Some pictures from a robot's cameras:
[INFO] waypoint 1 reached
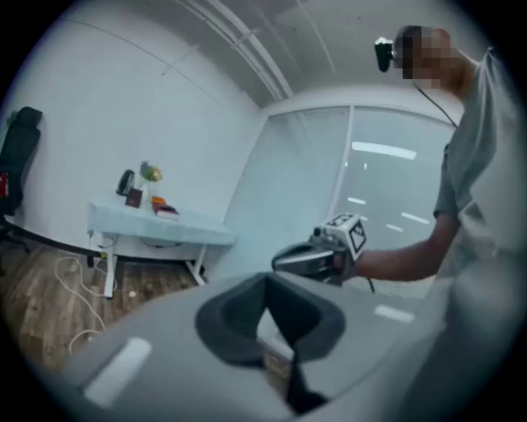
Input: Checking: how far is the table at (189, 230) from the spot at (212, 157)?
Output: about 98.7 cm
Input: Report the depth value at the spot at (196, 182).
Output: about 134.2 cm
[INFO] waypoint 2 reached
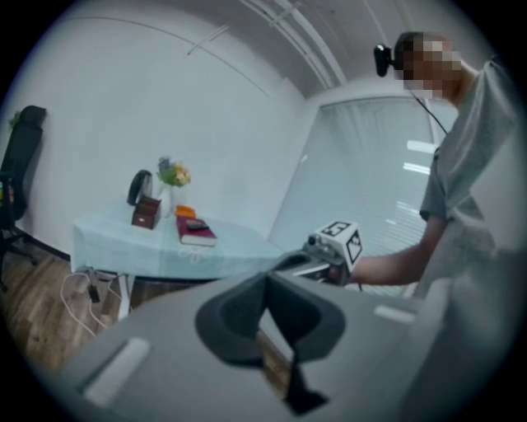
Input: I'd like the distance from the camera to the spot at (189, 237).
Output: about 50.5 cm
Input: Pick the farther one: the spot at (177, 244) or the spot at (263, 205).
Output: the spot at (263, 205)
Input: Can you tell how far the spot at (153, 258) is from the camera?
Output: about 36.6 cm
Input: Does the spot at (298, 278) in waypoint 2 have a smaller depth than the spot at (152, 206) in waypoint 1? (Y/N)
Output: Y
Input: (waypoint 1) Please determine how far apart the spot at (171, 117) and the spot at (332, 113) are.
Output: about 169.6 cm
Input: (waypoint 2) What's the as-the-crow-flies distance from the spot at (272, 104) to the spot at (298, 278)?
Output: about 157.4 cm
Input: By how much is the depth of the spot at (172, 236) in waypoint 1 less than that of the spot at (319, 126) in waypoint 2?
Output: 31.7 cm
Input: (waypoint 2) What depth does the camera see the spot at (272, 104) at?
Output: about 109.8 cm
